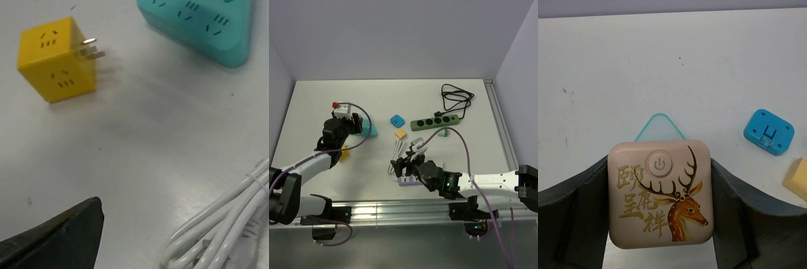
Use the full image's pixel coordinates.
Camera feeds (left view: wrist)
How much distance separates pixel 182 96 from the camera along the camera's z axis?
368 millimetres

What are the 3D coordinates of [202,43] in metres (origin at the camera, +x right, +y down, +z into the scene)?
(0.070, -0.094, 0.366)

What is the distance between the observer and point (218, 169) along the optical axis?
0.309 metres

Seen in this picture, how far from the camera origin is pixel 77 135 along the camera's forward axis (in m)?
0.389

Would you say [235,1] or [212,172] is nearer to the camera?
[212,172]

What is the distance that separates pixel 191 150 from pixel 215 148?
23mm

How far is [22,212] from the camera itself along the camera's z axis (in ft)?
1.181

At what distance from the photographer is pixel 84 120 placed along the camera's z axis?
1.302 ft

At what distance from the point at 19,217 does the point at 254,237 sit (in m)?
0.224

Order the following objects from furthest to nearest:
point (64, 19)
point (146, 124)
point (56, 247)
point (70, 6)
point (70, 6), point (64, 19), point (146, 124), point (56, 247)

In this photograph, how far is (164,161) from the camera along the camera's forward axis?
0.333m

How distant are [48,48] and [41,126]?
8.5 cm

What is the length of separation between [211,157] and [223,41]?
116 millimetres

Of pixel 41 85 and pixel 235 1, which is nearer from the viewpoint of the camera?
pixel 235 1

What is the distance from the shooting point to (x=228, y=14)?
1.171 ft

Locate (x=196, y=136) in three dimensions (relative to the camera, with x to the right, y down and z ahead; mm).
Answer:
(60, 2, 335)

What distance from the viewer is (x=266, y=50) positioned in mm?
363
